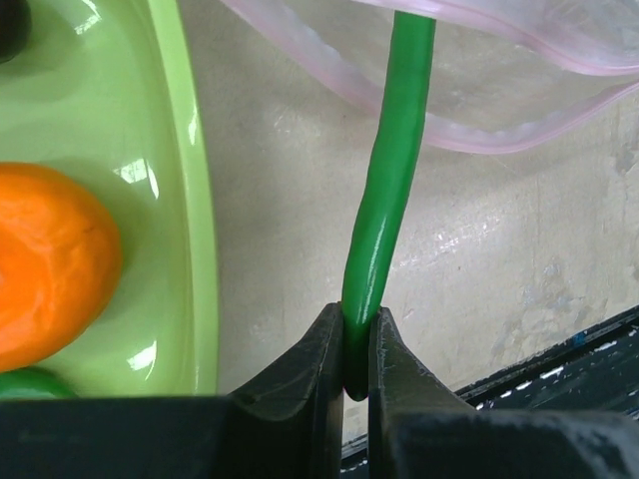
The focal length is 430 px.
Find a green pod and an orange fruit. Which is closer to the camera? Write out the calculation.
Green pod: pixel (28, 383), depth ≈ 19.8 cm
Orange fruit: pixel (36, 239), depth ≈ 15.2 cm
Depths: 15.2 < 19.8
Answer: orange fruit
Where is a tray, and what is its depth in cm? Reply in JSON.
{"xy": [84, 109], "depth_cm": 19.6}
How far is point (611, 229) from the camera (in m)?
0.291
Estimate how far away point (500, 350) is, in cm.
28.5
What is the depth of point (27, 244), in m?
0.151
